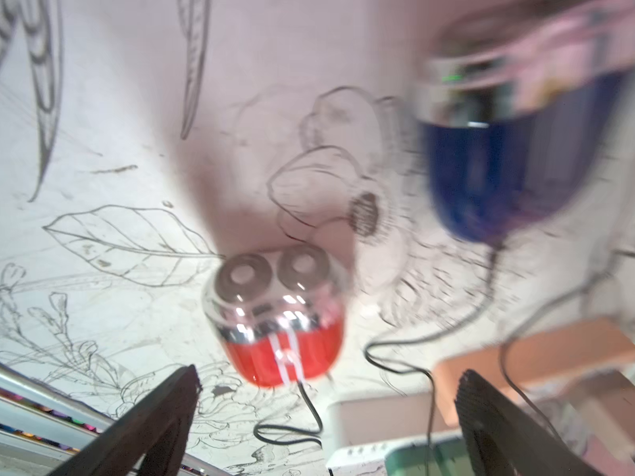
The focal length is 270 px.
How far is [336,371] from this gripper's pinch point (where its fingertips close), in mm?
113

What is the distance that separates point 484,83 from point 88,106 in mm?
107

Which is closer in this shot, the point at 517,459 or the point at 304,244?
the point at 517,459

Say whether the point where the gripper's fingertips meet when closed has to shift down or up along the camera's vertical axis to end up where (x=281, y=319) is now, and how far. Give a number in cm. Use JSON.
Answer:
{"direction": "up", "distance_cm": 2.2}

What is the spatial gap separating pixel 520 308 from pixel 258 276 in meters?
0.197

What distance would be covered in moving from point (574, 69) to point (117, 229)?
0.476 feet

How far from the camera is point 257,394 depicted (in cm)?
20.0

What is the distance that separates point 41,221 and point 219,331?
2.81 inches

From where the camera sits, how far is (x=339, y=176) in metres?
0.104

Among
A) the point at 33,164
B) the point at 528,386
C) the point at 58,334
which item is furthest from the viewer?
the point at 528,386

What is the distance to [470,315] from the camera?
0.604ft

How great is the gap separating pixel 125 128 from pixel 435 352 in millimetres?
228

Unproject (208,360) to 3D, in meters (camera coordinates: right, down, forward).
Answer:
(-0.065, 0.068, 0.164)

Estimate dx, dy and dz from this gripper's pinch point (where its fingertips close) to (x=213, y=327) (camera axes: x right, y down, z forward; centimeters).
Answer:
(-4.2, -1.8, 0.4)

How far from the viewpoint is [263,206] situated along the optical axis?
0.106 meters

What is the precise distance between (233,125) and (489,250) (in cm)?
14.2

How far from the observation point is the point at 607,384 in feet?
0.676

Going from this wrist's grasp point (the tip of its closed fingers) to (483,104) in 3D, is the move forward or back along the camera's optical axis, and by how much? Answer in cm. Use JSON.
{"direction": "back", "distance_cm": 3.3}

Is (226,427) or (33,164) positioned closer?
(33,164)

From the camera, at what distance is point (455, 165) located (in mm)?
76

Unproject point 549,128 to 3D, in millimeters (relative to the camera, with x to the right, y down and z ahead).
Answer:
(60, -26, 66)

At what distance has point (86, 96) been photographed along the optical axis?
0.077 meters

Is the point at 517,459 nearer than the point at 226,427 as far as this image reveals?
Yes

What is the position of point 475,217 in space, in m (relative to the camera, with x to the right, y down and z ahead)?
(0.054, -0.007, 0.089)

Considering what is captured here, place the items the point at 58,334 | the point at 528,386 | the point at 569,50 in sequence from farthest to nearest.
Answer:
the point at 528,386
the point at 58,334
the point at 569,50

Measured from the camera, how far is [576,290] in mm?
188

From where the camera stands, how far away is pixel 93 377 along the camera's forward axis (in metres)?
0.156
